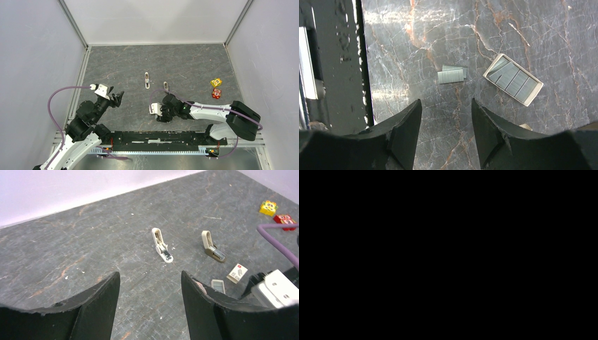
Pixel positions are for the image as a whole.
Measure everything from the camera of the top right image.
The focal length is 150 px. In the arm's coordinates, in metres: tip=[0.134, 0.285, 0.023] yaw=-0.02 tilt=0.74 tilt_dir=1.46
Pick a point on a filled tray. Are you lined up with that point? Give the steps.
Filled tray: pixel (513, 79)
Going straight down, the gripper lands at: (444, 98)
Offset right in the picture ≈ 0.072 m
Offset up in the picture ≈ 0.021 m
Picture right, in the arm's axes = (cos(yaw), sin(yaw)) = (cos(-0.02), sin(-0.02)) = (1.000, -0.020)
Picture up, in the arm's axes = (-sin(yaw), cos(yaw)) = (0.020, 1.000)
Move = offset right × picture right + offset up × picture up = 0.072 × (1.000, -0.020) + 0.021 × (0.020, 1.000) = (0.072, 0.020) m
Target = tip + move = (0.134, 0.285) + (0.072, 0.020) = (0.206, 0.305) m
Length of the move = √(0.072² + 0.020²) = 0.075 m
Lined up (within 0.02 m)? 0.075 ≥ 0.02, so no
